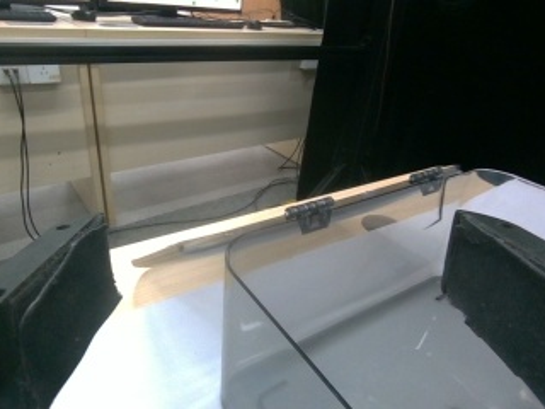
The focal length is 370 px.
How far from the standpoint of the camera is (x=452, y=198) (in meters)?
0.282

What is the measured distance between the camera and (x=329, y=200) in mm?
205

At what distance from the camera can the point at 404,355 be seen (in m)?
0.243

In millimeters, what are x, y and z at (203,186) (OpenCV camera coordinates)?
(-347, -89, 1827)

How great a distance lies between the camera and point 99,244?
8.2 centimetres

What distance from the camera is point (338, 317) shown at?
10.35 inches

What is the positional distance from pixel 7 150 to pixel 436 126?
4.617 ft

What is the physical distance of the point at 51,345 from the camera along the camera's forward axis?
0.065 m

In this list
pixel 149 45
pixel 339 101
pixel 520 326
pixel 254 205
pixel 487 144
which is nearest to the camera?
pixel 520 326

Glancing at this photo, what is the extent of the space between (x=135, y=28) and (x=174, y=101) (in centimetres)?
27.7

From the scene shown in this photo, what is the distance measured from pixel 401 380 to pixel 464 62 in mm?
1249

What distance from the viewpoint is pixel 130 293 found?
255 mm

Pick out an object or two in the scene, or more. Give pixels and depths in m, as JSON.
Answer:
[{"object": "box wall", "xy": [355, 324], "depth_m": 0.260}]

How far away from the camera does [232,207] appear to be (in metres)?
1.693

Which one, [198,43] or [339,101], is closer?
[198,43]

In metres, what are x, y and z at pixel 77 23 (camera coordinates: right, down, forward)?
(-0.635, -0.591, 1.146)

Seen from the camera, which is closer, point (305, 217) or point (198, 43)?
point (305, 217)

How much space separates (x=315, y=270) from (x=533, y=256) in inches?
6.14
